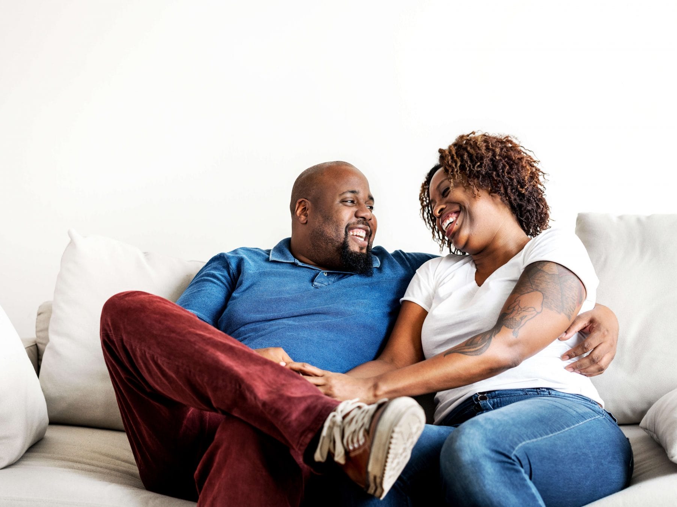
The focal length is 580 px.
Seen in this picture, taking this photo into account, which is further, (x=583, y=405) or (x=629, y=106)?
(x=629, y=106)

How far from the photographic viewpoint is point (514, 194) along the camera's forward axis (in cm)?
162

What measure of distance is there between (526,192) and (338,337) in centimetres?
67

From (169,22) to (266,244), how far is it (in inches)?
40.7

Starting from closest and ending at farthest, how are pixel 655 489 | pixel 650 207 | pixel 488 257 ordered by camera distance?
pixel 655 489 < pixel 488 257 < pixel 650 207

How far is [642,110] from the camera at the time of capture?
2.24 meters

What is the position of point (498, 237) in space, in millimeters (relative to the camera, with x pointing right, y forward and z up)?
(435, 1575, 44)

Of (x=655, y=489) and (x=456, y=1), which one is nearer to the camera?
(x=655, y=489)

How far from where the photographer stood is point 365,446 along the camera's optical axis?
878 millimetres

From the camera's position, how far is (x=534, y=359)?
1.34m

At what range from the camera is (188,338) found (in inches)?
43.2

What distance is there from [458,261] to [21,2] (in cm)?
218

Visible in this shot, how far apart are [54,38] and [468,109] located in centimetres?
177

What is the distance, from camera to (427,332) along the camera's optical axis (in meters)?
1.53

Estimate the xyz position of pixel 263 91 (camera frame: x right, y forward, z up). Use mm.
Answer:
(-312, 2392, 672)

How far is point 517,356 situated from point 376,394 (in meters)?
0.31

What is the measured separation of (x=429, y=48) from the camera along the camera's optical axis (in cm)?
234

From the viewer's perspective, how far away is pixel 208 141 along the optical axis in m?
2.40

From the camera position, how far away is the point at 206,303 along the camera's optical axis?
5.59ft

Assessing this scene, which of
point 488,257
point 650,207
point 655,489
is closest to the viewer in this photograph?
point 655,489

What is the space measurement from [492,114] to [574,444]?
1.51 meters

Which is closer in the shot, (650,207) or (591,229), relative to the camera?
(591,229)

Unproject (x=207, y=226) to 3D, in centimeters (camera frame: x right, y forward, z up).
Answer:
(-54, 239, 11)
